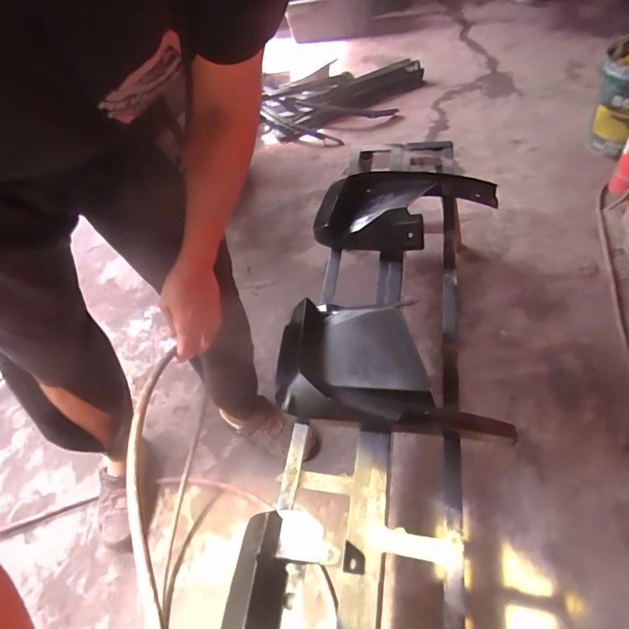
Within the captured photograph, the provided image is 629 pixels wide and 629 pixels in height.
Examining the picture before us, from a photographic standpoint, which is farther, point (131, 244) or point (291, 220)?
point (291, 220)

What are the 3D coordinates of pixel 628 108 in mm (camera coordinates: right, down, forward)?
(975, -638, 1221)

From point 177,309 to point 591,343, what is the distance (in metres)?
1.073

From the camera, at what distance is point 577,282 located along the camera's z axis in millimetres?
1164

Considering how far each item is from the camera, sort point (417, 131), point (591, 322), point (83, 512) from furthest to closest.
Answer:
1. point (417, 131)
2. point (591, 322)
3. point (83, 512)

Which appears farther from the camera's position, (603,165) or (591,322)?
(603,165)

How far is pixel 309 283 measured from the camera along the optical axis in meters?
1.310

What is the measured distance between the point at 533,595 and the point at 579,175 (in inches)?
49.99

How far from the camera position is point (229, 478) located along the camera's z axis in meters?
0.949

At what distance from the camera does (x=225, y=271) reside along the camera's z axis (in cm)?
67.0

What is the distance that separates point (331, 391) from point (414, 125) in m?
1.548

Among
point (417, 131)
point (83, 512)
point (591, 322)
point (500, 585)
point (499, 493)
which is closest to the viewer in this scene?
point (500, 585)

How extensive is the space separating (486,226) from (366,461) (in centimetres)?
100.5

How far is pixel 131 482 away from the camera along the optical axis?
1.397ft

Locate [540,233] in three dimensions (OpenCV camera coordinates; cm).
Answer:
(71.7, -25.7, 124.9)

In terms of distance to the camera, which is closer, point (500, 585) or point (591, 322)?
point (500, 585)

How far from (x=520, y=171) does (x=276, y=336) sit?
1.097m

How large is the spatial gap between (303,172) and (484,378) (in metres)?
1.102

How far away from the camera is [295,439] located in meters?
0.644

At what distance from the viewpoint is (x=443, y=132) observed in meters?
1.730

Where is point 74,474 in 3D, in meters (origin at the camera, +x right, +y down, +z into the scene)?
(-0.636, 0.422, 1.041)

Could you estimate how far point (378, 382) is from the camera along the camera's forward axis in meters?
0.646

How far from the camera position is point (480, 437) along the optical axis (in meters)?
0.616
